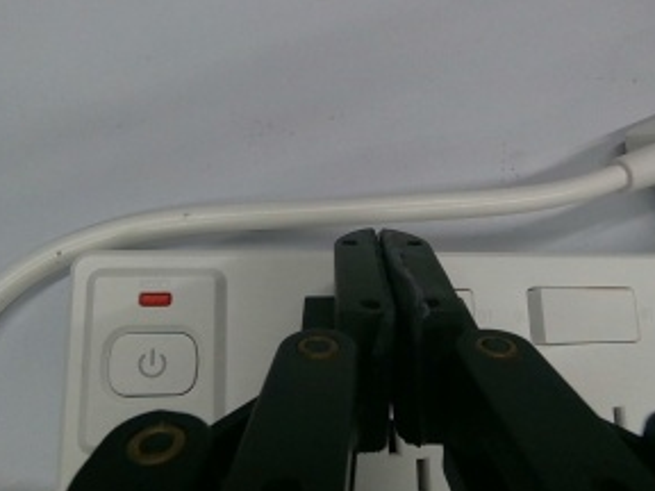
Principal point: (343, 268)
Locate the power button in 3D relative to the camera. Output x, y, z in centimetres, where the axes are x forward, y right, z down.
10.3, -4.0, 1.9
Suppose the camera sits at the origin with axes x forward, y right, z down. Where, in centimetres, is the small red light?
10.6, -4.1, 0.6
